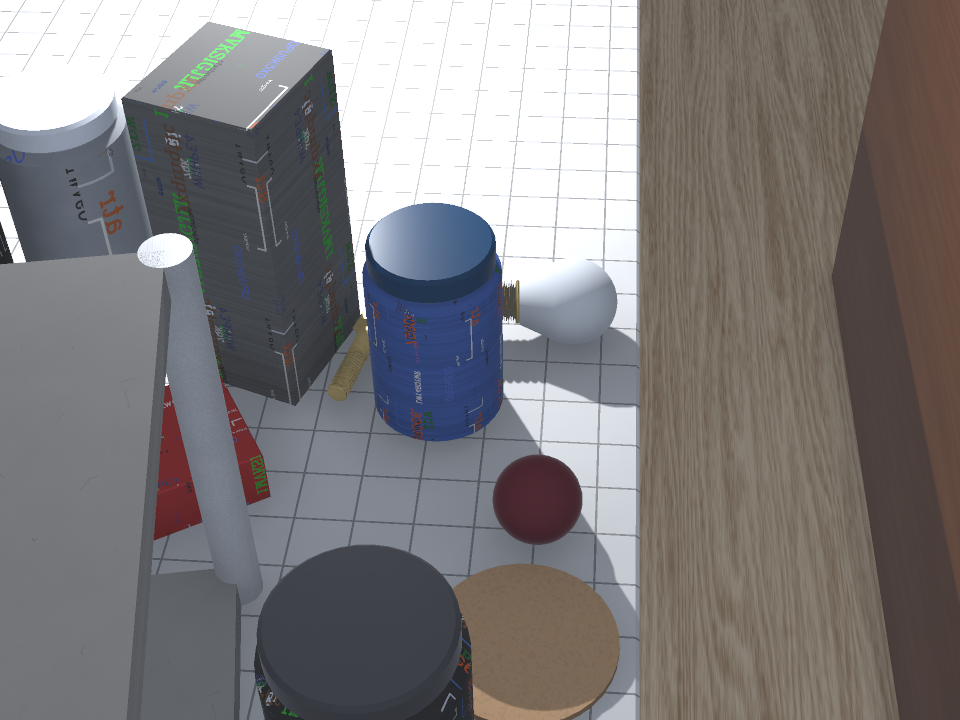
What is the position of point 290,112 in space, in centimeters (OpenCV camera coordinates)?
(-9.2, -12.0, 67.7)

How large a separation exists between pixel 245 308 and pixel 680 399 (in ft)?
3.45

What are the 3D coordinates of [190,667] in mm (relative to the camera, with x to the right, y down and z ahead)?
(-132, 140, 632)

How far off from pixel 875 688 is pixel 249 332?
917 mm

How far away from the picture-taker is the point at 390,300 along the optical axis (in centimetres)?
68.9

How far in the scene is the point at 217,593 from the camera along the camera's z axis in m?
0.66

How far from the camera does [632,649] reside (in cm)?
65.5

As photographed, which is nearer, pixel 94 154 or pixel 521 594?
pixel 521 594

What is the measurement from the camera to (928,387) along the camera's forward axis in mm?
1329

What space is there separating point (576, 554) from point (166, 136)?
0.945 ft

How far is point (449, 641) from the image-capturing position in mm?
506

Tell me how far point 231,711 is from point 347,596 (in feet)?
0.43

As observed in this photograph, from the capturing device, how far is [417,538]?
2.315ft

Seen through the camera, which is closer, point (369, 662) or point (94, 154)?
point (369, 662)

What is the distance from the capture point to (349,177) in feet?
3.05

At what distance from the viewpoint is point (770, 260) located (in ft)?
6.25

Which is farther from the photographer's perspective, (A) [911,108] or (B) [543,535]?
(A) [911,108]
